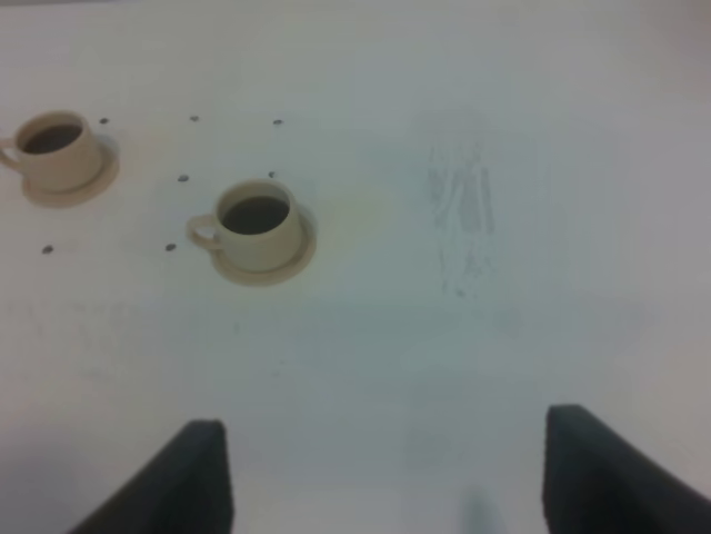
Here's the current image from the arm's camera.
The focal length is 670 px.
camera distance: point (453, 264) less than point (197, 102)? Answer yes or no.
yes
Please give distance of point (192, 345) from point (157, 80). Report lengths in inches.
12.0
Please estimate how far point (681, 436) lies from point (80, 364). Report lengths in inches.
13.9
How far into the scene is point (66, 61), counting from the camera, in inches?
25.5
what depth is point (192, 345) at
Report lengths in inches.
16.7
